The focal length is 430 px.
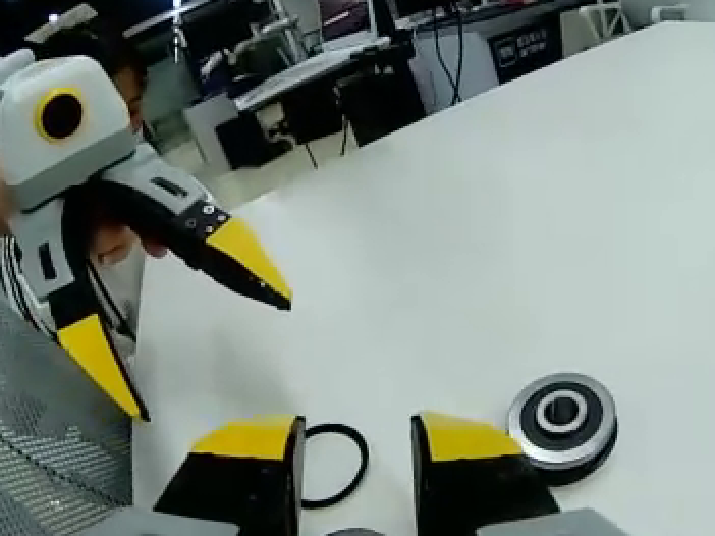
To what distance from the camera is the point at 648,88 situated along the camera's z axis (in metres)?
0.406

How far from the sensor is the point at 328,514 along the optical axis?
0.515 ft

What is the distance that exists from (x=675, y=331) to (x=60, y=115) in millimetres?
308

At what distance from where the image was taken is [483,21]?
67.34 inches

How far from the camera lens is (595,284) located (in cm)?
21.0

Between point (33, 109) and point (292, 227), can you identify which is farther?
point (292, 227)

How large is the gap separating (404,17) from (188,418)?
2.528 m

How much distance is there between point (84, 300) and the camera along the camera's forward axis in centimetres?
15.6

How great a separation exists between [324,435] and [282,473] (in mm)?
116

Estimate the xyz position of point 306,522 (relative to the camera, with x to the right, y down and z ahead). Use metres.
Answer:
(-0.020, 0.107, 0.156)

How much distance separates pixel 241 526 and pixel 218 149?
3.758 m

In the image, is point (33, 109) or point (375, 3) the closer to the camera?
point (33, 109)

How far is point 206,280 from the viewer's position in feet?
1.229

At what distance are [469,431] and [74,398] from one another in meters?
0.252

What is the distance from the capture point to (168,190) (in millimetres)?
201

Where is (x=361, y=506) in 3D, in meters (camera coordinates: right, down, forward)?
(0.002, 0.097, 0.157)

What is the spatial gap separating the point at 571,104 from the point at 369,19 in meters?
0.340

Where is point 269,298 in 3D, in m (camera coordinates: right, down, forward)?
(-0.037, 0.014, 0.183)

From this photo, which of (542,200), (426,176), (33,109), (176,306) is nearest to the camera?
(33,109)

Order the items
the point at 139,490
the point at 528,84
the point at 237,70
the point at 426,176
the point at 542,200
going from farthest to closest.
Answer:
1. the point at 237,70
2. the point at 528,84
3. the point at 426,176
4. the point at 542,200
5. the point at 139,490

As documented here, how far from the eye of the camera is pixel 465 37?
1.780 m

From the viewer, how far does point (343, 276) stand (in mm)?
308

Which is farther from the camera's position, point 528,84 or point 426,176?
point 528,84
